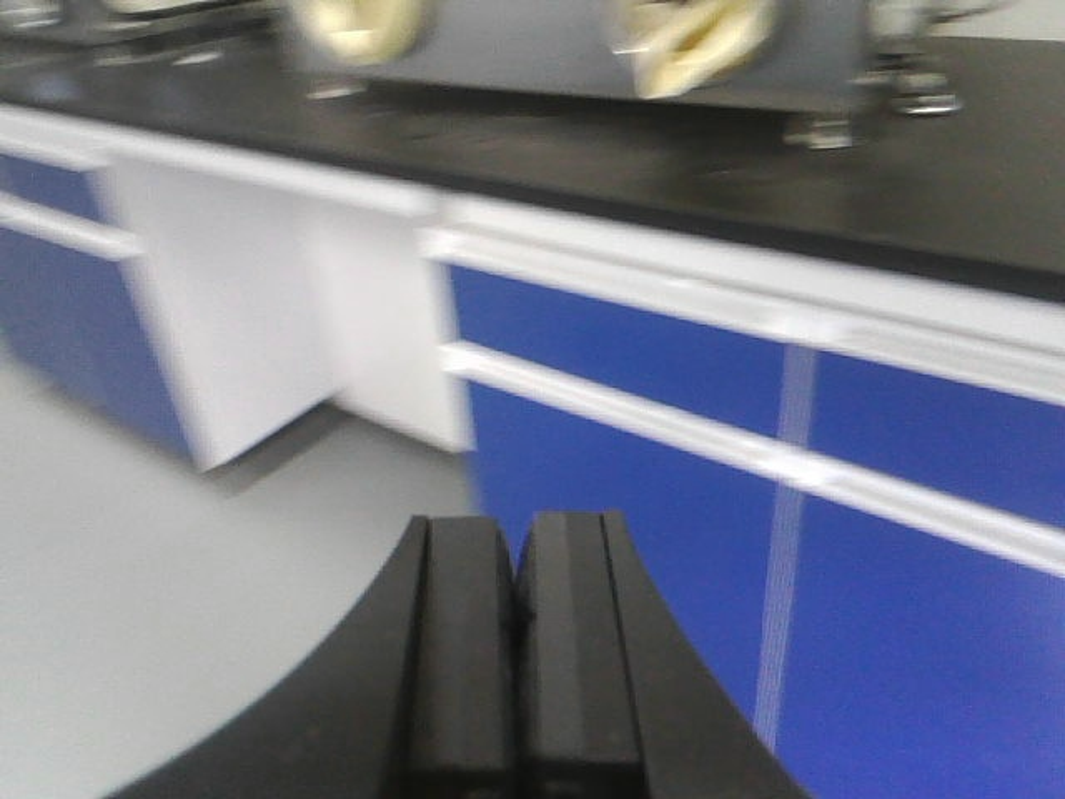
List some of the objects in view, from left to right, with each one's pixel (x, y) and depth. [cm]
blue drawer cabinet: [65, 190], 133.1 cm
blue drawer cabinet: [70, 315], 155.2 cm
cream colored cable bundle: [674, 47], 70.4 cm
blue drawer cabinet: [701, 528], 80.6 cm
blue drawer cabinet: [703, 370], 71.6 cm
gray metal equipment: [821, 60], 69.0 cm
blue drawer cabinet: [919, 665], 72.6 cm
blue drawer cabinet: [980, 445], 60.4 cm

